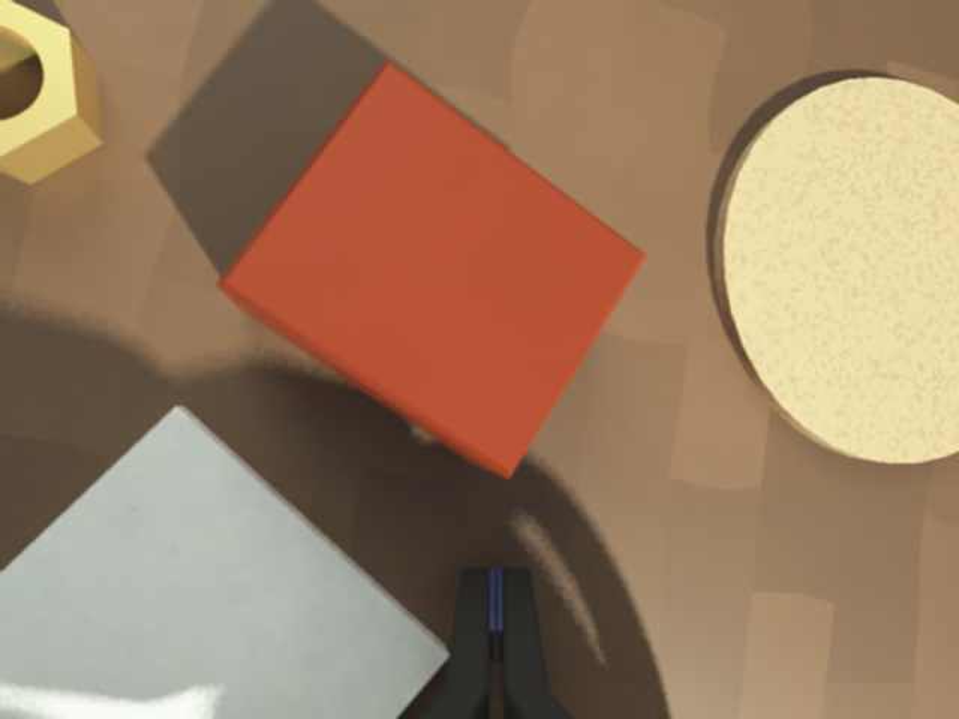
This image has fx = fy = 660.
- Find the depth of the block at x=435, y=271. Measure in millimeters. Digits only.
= 106
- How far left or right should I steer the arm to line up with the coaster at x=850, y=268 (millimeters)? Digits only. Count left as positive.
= -84
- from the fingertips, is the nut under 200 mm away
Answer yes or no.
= yes
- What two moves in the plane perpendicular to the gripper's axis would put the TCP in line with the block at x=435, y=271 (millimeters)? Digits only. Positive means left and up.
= (11, 65)
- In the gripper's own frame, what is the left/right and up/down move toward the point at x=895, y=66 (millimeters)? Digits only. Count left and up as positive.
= (-101, 85)
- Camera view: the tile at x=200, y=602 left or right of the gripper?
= left
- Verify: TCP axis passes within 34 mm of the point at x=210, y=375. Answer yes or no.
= no
